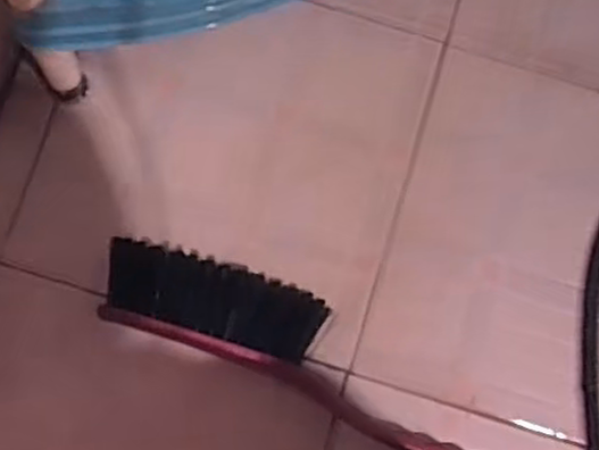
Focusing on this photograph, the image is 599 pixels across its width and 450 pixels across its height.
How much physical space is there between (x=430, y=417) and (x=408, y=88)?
27.9cm

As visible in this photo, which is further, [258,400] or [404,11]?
[404,11]

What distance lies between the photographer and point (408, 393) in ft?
2.19

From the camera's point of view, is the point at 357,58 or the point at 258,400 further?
the point at 357,58

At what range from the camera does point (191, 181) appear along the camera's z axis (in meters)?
0.70

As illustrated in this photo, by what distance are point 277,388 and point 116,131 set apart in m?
0.26

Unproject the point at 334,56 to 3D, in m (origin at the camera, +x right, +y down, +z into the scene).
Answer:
(0.031, -0.147, 0.732)

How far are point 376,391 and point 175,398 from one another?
16.3 cm

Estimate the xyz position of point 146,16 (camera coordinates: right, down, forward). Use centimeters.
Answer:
(-10.6, -14.4, 57.9)

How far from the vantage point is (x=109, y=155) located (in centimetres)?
70.2

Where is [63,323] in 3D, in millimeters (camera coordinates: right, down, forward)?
(-191, 79, 665)

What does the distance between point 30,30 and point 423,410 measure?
41.2 centimetres

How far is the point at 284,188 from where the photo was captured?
70.2 centimetres

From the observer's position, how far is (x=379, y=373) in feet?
2.20

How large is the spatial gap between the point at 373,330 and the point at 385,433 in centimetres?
9.0

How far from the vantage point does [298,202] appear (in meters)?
0.70

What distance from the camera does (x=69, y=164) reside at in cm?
69.8

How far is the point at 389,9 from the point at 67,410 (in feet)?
1.45

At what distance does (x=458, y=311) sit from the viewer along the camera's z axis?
657mm

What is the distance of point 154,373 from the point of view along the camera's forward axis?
2.164 feet

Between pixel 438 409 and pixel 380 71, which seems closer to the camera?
pixel 438 409
